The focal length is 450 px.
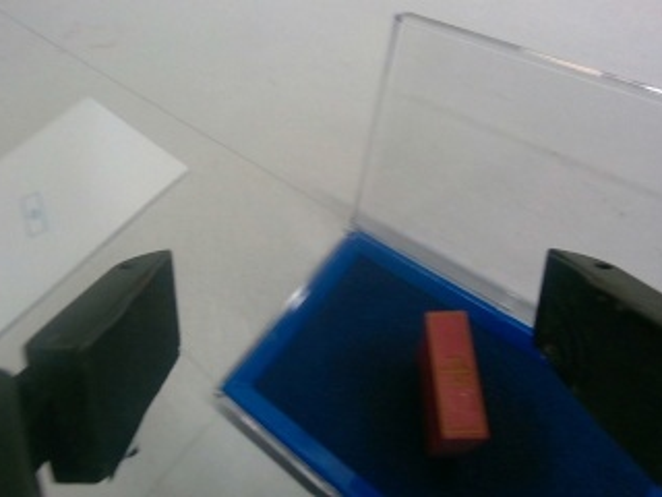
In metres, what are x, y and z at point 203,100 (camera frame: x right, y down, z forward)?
(-0.076, -0.088, 0.265)

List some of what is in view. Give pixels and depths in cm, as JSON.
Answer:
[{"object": "paper", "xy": [11, 239], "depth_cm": 22.7}, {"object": "blue ink-pad case", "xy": [344, 413], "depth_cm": 15.1}, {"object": "small red block", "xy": [452, 382], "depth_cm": 12.4}]

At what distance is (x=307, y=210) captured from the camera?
21.6cm

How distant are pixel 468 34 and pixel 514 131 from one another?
72 millimetres

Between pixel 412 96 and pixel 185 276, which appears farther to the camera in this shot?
pixel 412 96

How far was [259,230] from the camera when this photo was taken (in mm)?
213

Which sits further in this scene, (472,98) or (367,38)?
(367,38)

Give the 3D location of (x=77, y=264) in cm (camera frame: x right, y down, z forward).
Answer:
(-12.4, 0.8, 21.4)

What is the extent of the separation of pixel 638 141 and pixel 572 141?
0.095 feet

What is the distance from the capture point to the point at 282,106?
10.03 inches

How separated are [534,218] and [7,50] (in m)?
0.371

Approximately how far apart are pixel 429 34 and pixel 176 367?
0.772 feet

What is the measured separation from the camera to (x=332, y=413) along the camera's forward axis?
5.96 inches

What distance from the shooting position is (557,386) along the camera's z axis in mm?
149

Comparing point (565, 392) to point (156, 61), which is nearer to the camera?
point (565, 392)

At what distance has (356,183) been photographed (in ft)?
0.724

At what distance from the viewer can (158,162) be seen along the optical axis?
243 mm

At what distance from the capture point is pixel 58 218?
230mm
